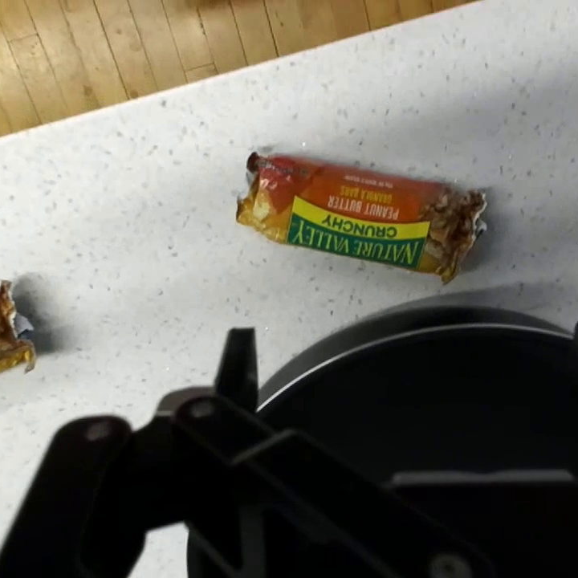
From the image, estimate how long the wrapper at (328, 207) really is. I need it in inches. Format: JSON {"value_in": 4.4}
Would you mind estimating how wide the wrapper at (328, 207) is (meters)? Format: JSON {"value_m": 0.041}
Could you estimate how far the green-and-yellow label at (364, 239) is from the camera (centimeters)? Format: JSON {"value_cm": 28.1}
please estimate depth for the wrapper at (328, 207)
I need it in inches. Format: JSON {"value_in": 10.9}
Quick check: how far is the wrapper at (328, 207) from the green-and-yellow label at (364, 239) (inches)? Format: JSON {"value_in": 0.9}
